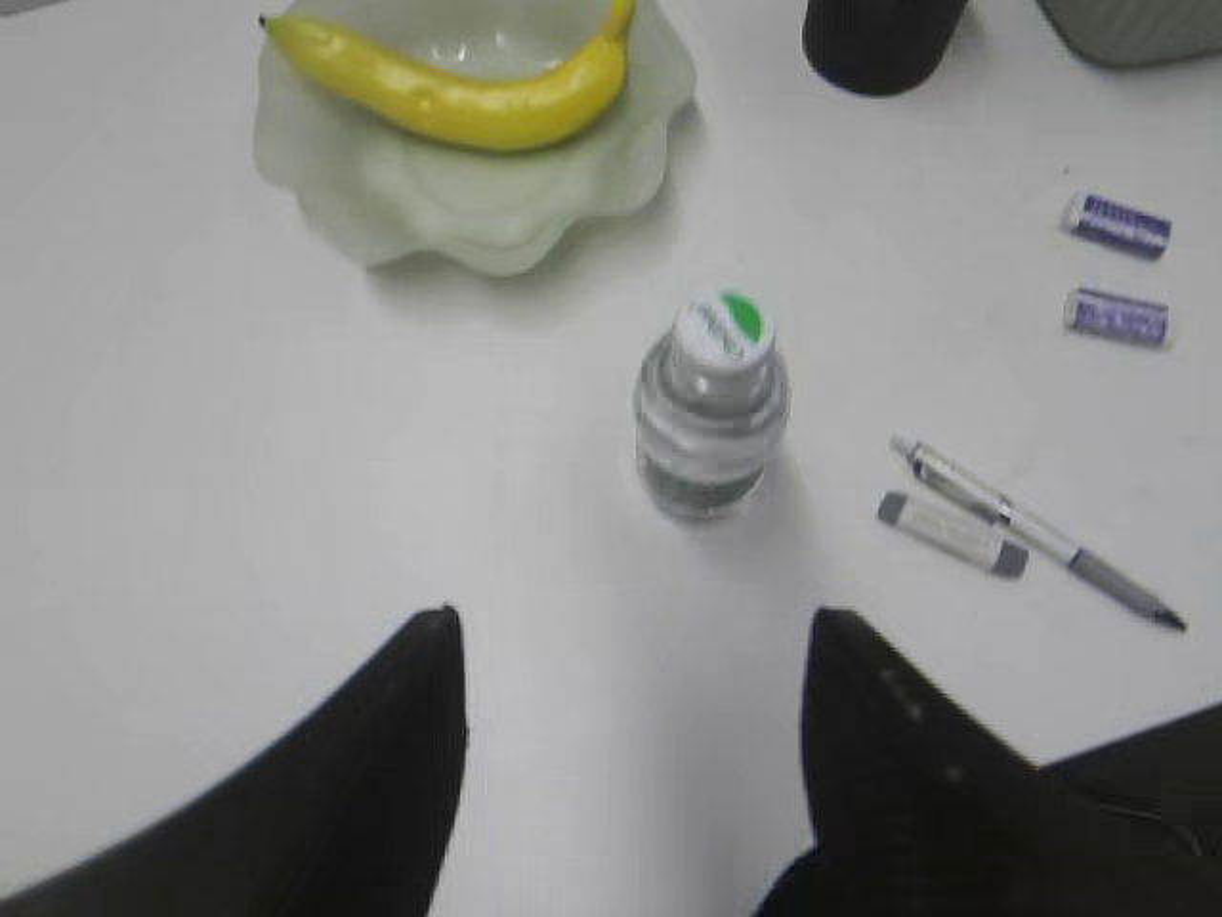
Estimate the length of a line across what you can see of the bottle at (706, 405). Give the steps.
True size ≈ 5.6 cm
Edge pixels: (632, 411), (786, 399)
Size in the image = √((786 − 632)² + (411 − 399)²) = 154 px
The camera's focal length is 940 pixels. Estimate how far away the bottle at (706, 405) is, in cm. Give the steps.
Depth = focal length × true size / size in the image = 940 × 5.6 / 154 = 34.2 cm
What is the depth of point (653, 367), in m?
0.33
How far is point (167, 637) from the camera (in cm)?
43.1
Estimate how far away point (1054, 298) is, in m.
0.46
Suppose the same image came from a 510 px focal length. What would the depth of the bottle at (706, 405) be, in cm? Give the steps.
Depth = focal length × true size / size in the image = 510 × 5.6 / 154 = 18.5 cm
